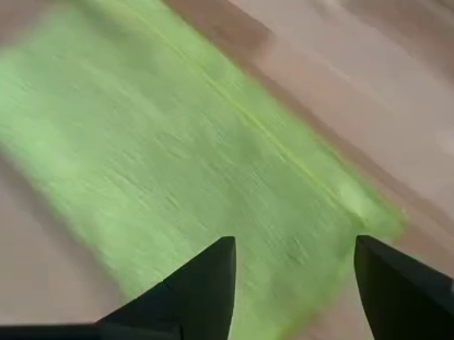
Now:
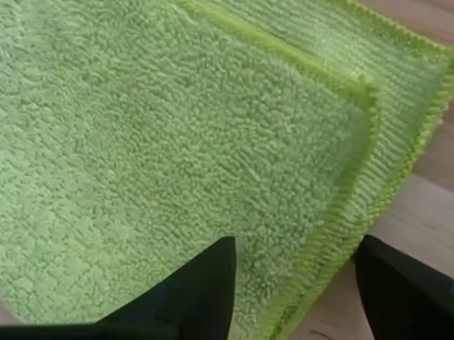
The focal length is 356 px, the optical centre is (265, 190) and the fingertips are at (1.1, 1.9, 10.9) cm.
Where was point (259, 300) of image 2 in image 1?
[283, 306]
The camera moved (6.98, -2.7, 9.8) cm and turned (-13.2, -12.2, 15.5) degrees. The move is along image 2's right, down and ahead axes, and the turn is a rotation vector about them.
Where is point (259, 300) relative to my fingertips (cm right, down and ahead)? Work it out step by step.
Same point in image 1: (283, 306)
Lens distortion: small
Corrected for the turn = (283, 306) rotated by (13.2, 12.2, -15.5) degrees = (378, 205)
Disparity in x = 378 - 259 = 119 px
Pixels from centre = 378 - 265 = 113 px
Depth = (focal length * move right - pixels from centre * move ahead) / disparity = (356 * 6.98 - 113 * 9.8) / 119 = (2484.88 - 1107.4) / 119 = 1377.48 / 119 = 11.6 cm
Right of the camera = (x - centre x) * depth / focal length = (259 - 265) * 11.6 / 356 = -0.2 cm
Down from the camera = (y - centre y) * depth / focal length = (300 - 190) * 11.6 / 356 = 3.6 cm
From the fingertips = (right, down, depth) - fingertips = (-0.2, 3.6, 11.6) - (1.1, 1.9, 10.9) = (-1.3, 1.7, 0.7) cm
Is that point where the fingertips would close? no
